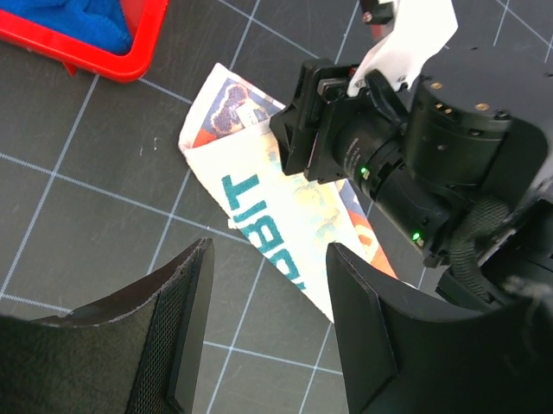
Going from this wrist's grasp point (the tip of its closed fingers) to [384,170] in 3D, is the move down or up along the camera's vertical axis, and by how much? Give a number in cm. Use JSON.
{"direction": "up", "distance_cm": 4.3}

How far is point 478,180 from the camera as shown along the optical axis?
0.162 meters

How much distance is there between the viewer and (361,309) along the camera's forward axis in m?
0.093

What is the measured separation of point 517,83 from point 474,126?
0.024 m

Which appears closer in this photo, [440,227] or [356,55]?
[440,227]

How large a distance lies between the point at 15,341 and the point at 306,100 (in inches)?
9.16

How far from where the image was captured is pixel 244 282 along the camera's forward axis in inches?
13.78

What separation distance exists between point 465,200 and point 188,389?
0.153 metres

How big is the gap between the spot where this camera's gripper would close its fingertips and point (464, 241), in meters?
0.103

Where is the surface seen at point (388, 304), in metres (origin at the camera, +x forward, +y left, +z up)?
(0.078, -0.025, -0.022)

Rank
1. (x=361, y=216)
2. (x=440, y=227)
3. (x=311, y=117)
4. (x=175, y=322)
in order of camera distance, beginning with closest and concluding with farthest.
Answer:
1. (x=175, y=322)
2. (x=440, y=227)
3. (x=311, y=117)
4. (x=361, y=216)

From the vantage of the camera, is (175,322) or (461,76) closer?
(175,322)

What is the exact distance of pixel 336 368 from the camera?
39.3 cm

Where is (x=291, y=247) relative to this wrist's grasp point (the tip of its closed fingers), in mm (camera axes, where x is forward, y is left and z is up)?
(207, -18, -22)

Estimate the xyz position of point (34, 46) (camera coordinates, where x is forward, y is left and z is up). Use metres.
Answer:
(0.216, 0.157, 0.105)

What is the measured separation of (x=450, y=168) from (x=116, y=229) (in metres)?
0.273

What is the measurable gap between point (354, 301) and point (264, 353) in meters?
0.291

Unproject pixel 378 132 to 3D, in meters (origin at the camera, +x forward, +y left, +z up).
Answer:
(0.229, -0.068, 0.052)

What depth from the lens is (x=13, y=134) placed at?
27.6 centimetres

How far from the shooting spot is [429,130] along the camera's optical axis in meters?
0.157

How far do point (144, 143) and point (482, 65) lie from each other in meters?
0.269

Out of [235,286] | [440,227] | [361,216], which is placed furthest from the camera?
[361,216]

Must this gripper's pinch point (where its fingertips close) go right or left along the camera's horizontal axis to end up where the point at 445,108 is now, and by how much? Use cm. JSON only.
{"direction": "right", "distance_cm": 7.6}

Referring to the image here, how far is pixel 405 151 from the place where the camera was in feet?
0.606

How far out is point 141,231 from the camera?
12.34 inches

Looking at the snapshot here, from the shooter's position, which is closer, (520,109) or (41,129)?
(520,109)

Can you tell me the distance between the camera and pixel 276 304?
14.32 inches
